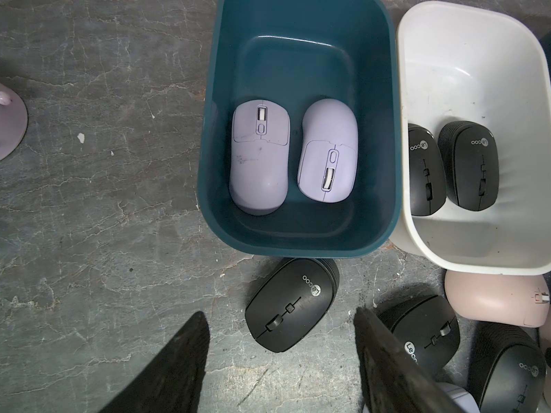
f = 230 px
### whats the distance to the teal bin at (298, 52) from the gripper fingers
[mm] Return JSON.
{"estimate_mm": 277}

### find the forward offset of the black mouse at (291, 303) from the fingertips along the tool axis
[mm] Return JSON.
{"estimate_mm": 80}

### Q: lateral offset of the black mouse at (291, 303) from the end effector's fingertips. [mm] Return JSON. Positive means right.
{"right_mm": 8}

